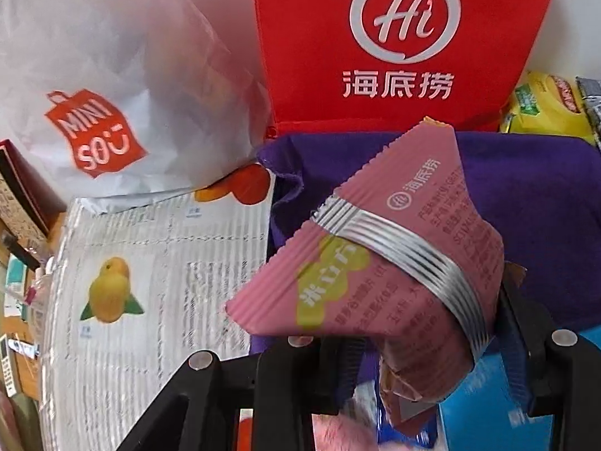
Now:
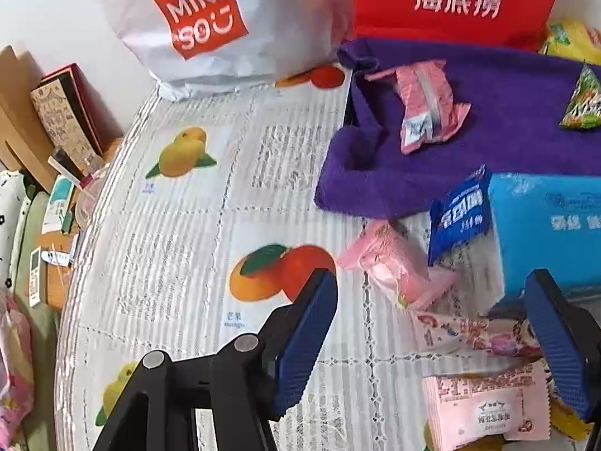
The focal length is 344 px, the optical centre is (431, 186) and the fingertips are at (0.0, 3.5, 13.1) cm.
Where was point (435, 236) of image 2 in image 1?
[383, 409]
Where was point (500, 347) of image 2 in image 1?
out of view
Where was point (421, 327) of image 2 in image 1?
out of view
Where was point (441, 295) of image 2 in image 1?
out of view
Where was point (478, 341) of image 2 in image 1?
out of view
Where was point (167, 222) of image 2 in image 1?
[112, 378]
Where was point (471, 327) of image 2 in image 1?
out of view
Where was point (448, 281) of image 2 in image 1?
out of view
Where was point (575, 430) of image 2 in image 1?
out of view
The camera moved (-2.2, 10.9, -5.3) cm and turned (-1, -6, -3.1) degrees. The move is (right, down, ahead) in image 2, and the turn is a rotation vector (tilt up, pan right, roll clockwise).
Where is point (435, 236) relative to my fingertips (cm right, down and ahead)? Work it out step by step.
Same point in image 1: (383, 409)
Lens distortion: too large to triangulate
Depth by eye ≈ 24.1 cm
Right of the camera = (x − centre x) × depth ÷ focal length = (435 − 431) × 24.1 ÷ 344 = 0.3 cm
Down from the camera = (y − centre y) × depth ÷ focal length = (236 − 186) × 24.1 ÷ 344 = 3.5 cm
Offset = (right, down, depth) − fingertips = (0.3, 3.5, 24.1) − (0.0, 3.5, 13.1) = (0.3, 0.0, 11.0) cm
If I closed now, would that point be between the fingertips? no
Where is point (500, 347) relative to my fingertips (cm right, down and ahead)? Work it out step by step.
Same point in image 1: out of view, so can't triangulate
Depth by eye ≈ 19.0 cm
Right of the camera ≈ 4.2 cm
Down from the camera ≈ 9.8 cm
Offset = (right, down, depth) − fingertips = (4.2, 9.8, 19.0) − (0.0, 3.5, 13.1) = (4.2, 6.3, 5.9) cm
If I closed now, would that point be between the fingertips? no
